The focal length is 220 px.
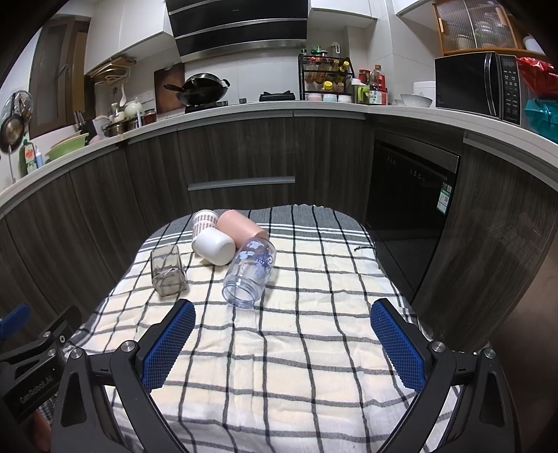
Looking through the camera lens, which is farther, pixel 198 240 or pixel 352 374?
pixel 198 240

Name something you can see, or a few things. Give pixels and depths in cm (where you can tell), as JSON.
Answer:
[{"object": "white cup", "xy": [213, 246], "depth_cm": 40.3}, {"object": "patterned paper cup", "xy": [204, 220], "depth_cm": 47.4}, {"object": "pink cup", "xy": [241, 227], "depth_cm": 44.4}, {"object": "clear blue-flowered cup", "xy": [249, 274]}, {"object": "checked cloth", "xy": [296, 348], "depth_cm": 26.9}, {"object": "dishwasher", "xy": [408, 194], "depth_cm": 68.8}]

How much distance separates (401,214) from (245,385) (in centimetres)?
80.6

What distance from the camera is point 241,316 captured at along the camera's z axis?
0.320 m

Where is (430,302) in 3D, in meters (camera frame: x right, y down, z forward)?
(0.489, 0.210, 0.564)

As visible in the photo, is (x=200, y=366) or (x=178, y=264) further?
(x=178, y=264)

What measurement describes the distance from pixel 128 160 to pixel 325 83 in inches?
50.62

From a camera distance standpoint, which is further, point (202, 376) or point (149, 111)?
point (149, 111)

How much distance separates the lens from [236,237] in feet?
1.444

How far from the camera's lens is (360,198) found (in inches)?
44.72

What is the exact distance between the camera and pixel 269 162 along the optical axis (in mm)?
1034

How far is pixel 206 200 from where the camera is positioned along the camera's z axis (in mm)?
1138

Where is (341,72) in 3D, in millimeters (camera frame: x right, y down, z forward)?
(386, -1079, 1043)

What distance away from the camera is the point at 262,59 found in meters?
1.136

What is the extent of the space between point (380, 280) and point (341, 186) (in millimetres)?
825

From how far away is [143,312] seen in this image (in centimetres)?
31.3

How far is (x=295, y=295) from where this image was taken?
1.175ft

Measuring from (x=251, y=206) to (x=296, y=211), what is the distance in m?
0.588
